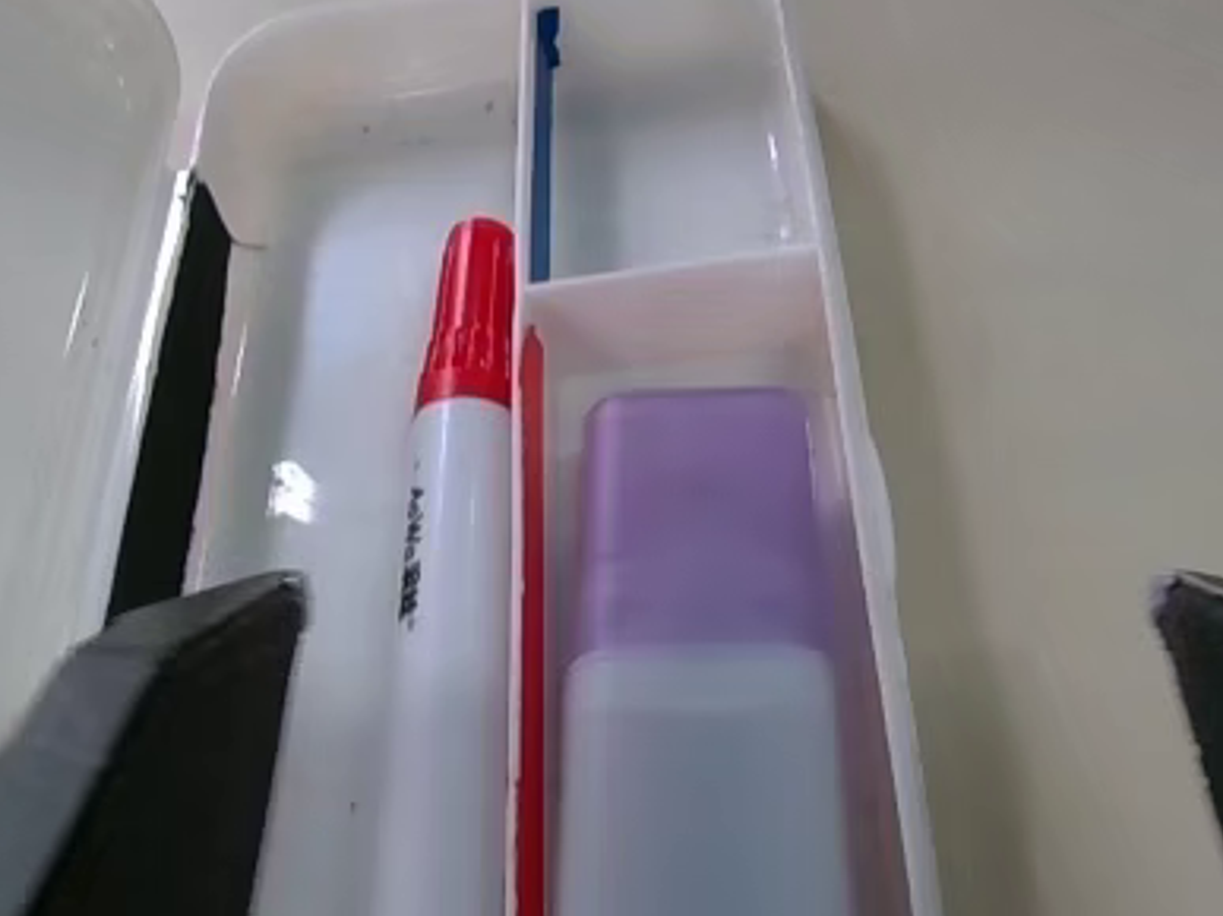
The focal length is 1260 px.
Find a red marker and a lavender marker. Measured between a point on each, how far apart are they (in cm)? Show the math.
Red marker: pixel (437, 743), depth ≈ 13.2 cm
Lavender marker: pixel (696, 838), depth ≈ 12.0 cm
Gap across the image ≈ 2.8 cm
Depth gap = 13.2 - 12.0 = 1.2 cm
Distance = √(gap across the image² + depth gap²) = √(2.8² + 1.2²) = 3.0 cm
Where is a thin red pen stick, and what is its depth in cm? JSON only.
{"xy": [529, 803], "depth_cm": 12.6}
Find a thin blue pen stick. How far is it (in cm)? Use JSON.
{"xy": [545, 153], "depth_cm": 17.6}
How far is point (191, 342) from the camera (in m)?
0.167
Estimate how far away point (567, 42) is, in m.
0.187
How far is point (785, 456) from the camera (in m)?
0.136
